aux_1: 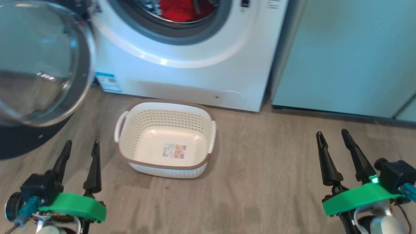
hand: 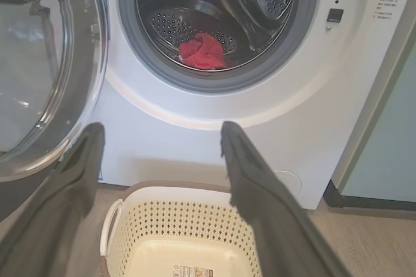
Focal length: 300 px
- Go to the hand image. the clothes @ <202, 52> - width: 8.0 centimetres
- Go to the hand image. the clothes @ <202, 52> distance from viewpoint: 55.8 centimetres
